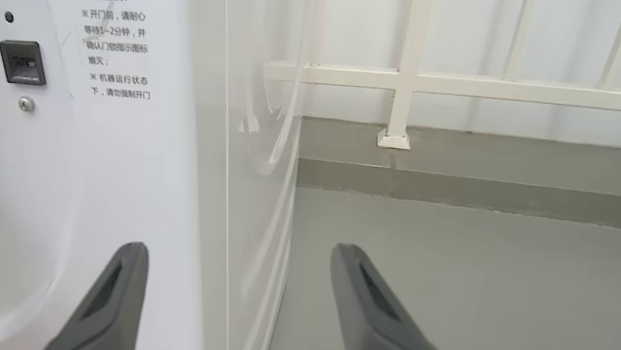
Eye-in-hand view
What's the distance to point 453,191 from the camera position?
Approximately 111.2 centimeters

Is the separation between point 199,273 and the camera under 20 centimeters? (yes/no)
No

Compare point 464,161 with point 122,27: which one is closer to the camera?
Point 122,27

